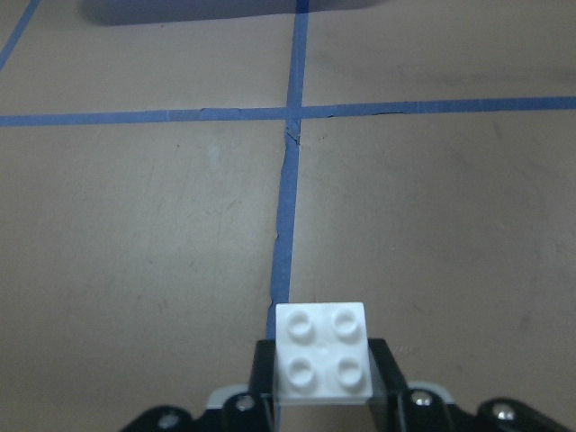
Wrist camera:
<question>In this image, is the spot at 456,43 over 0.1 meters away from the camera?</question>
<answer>Yes.</answer>
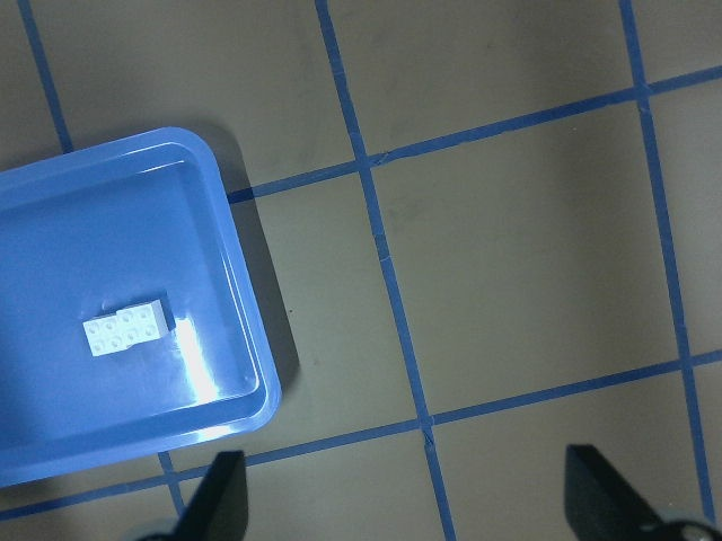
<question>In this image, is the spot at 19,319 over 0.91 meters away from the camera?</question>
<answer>No.</answer>
